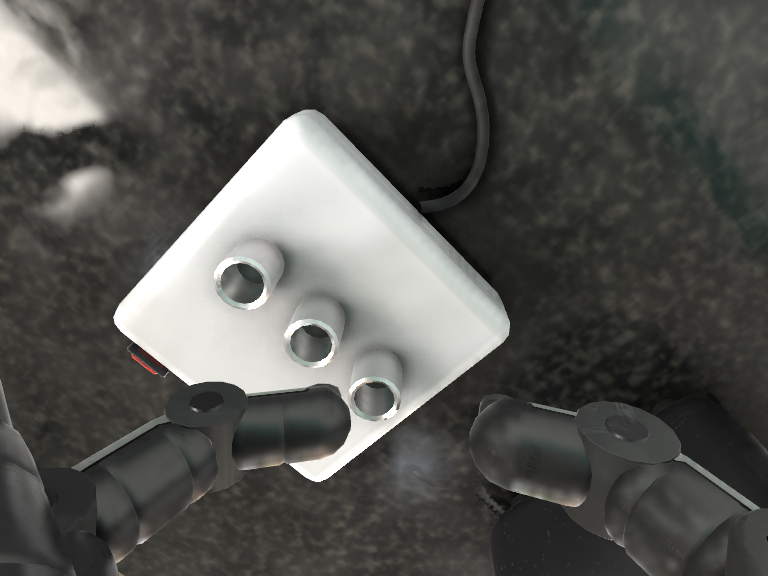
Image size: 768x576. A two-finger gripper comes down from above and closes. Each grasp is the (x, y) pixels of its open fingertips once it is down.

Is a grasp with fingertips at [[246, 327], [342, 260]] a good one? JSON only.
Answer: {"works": false, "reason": "slips"}

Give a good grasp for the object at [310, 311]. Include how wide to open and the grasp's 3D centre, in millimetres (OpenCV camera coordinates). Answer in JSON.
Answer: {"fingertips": [[299, 377], [335, 263]], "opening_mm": 64, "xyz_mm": [-32, 17, 255]}

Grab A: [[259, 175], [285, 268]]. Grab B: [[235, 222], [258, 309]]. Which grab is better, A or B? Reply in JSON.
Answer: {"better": "B", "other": "finger_hits_object"}

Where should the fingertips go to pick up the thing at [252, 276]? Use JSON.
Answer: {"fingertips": [[192, 265], [318, 266]]}

